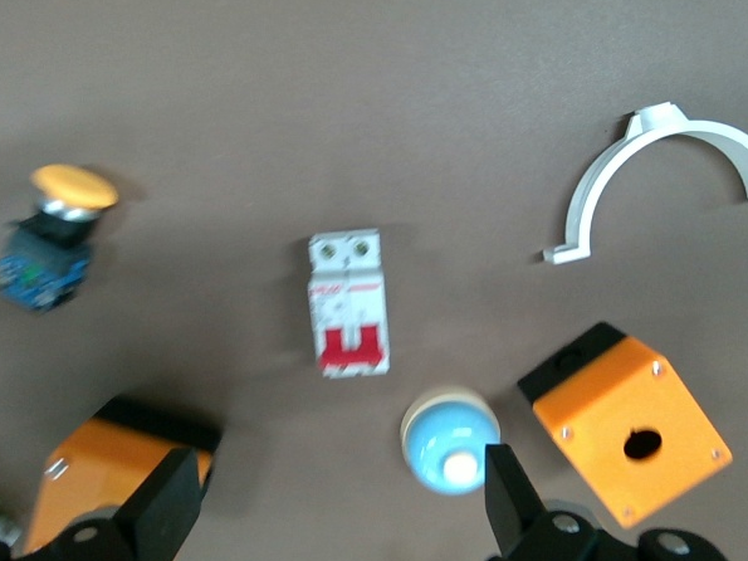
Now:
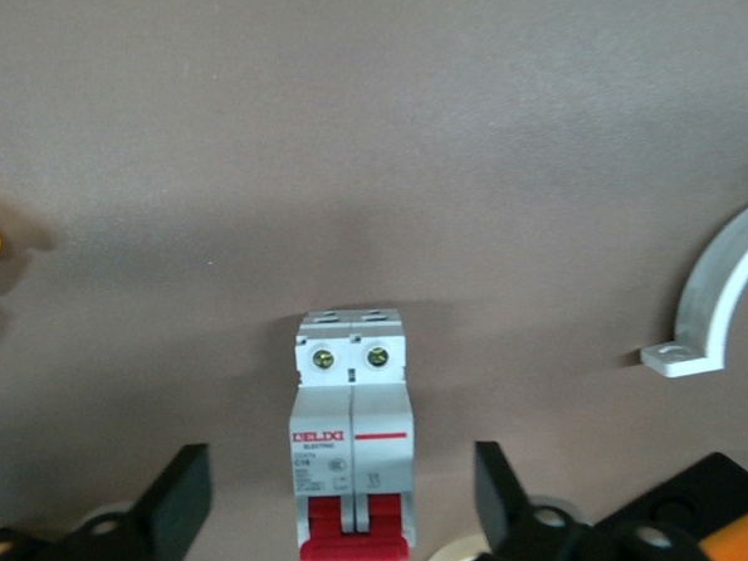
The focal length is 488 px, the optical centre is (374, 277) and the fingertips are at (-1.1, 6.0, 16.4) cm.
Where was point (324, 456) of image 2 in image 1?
[331, 301]
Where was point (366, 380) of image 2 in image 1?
[356, 263]
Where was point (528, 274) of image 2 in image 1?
[462, 203]
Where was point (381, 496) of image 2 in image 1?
[368, 328]
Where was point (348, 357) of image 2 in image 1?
[345, 249]
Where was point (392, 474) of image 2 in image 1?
[373, 310]
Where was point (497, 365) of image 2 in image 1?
[445, 266]
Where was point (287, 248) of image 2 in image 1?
[300, 190]
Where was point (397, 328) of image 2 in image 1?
[375, 232]
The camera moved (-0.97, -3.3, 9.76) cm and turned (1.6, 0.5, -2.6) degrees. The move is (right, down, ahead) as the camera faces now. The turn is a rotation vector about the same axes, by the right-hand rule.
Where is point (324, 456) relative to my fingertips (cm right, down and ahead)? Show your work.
Same point in image 1: (331, 301)
Lens distortion: small
Without the rotation = (331, 301) rotated by (-1.6, -0.5, 2.6) degrees = (325, 313)
Parallax in y = 313 − 456 = -143 px
Pixels from centre = 313 − 277 = 36 px
Depth = (focal length × move down − pixels from centre × move ahead) / parallax = (488 × (-3.3) − 36 × 9.76) / (-143) = (-1610.4 − 351.36) / (-143) = -1961.76 / (-143) = 13.7 cm
Right of the camera = (x − centre x) × depth / focal length = (324 − 374) × 13.7 / 488 = -1.4 cm
Down from the camera = (y − centre y) × depth / focal length = (456 − 277) × 13.7 / 488 = 5.0 cm
From the fingertips = (right, down, depth) − fingertips = (-1.4, 5.0, 13.7) − (-1.1, 6.0, 16.4) = (-0.3, -1.0, -2.7) cm
Between the fingers? maybe
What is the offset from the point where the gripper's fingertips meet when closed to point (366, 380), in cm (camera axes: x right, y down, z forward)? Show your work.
Same point in image 1: (356, 263)
Lens distortion: small
Without the rotation = (356, 263) rotated by (-1.6, -0.5, 2.6) degrees = (352, 276)
Parallax in y = 276 − 380 = -104 px
Pixels from centre = 276 − 277 = -1 px
Depth = (focal length × move down − pixels from centre × move ahead) / parallax = (488 × (-3.3) − (-1) × 9.76) / (-104) = (-1610.4 − (-9.76)) / (-104) = -1600.64 / (-104) = 15.4 cm
Right of the camera = (x − centre x) × depth / focal length = (366 − 374) × 15.4 / 488 = -0.3 cm
Down from the camera = (y − centre y) × depth / focal length = (380 − 277) × 15.4 / 488 = 3.3 cm
From the fingertips = (right, down, depth) − fingertips = (-0.3, 3.3, 15.4) − (-1.1, 6.0, 16.4) = (0.8, -2.7, -1.0) cm
Between the fingers? no
